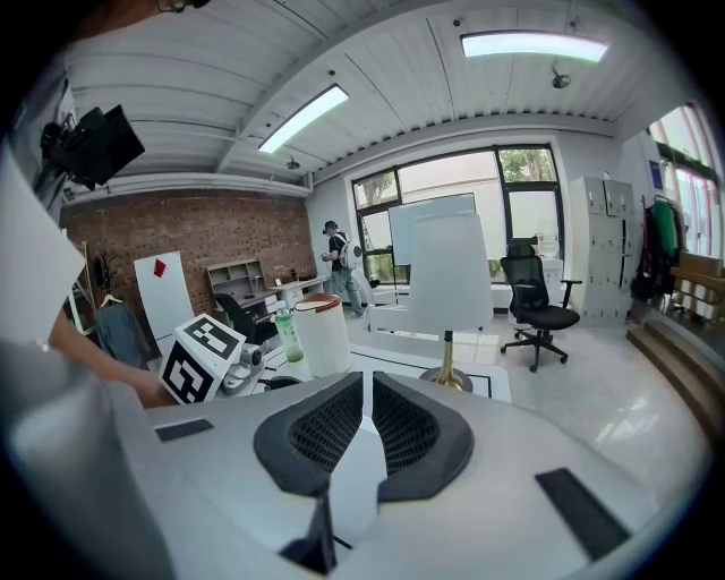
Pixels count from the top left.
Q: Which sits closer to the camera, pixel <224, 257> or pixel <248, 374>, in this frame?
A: Pixel <248, 374>
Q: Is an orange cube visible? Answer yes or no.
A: No
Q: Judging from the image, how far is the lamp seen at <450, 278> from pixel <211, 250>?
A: 3.09 metres
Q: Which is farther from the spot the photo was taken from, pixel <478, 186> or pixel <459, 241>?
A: Pixel <478, 186>
